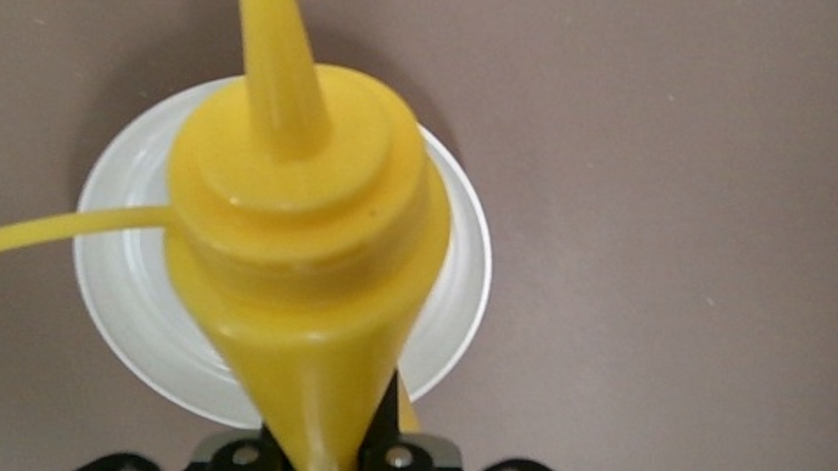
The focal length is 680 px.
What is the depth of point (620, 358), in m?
0.391
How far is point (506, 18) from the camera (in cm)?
30.7
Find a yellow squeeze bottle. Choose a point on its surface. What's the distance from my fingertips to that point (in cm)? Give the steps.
Where the fingertips would meet: pixel (342, 407), depth ~ 16.4 cm
Yellow squeeze bottle: pixel (307, 240), depth ~ 9.1 cm
Forward = object depth - fingertip depth = 9.1 - 16.4 = -7.3 cm
Right of the fingertips ~ 0.0 cm
Down from the fingertips ~ -4.9 cm
Straight-line distance = sqrt(forward**2 + right**2 + down**2) = sqrt((-7.3)**2 + 0.0**2 + (-4.9)**2) = 8.8 cm
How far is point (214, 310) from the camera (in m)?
0.097
